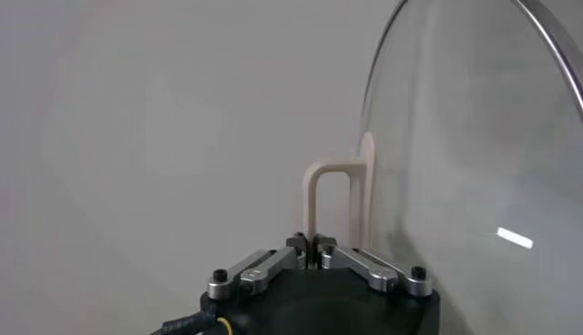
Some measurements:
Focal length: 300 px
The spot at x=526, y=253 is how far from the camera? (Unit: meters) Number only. 0.252
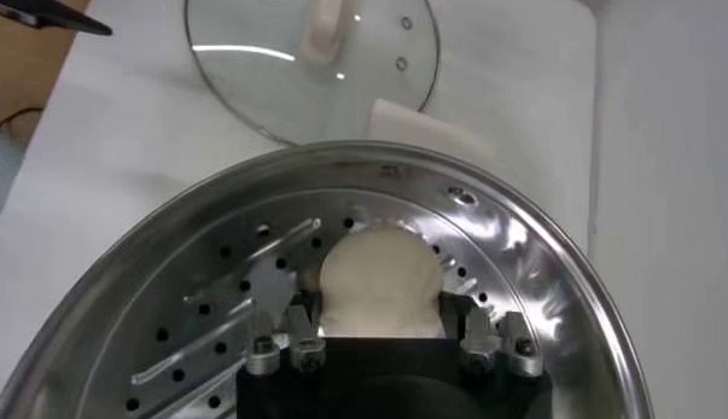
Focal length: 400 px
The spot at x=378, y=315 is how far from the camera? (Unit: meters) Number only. 0.212
